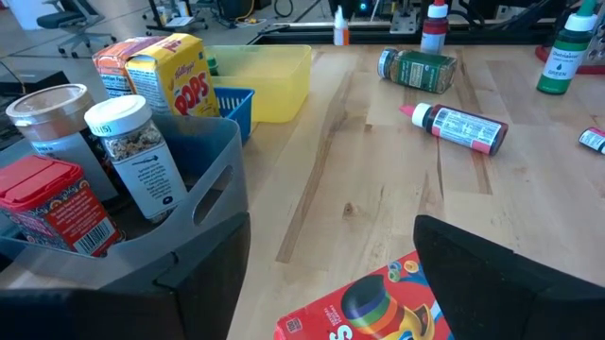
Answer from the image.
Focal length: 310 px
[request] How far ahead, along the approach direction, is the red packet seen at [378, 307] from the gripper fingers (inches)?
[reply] About 1.4 in
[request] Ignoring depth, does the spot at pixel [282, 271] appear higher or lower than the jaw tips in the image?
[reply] Lower
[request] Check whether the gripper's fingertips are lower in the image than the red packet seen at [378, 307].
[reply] No
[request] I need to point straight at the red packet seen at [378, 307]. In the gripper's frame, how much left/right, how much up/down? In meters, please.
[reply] Right by 0.030 m, down by 0.071 m
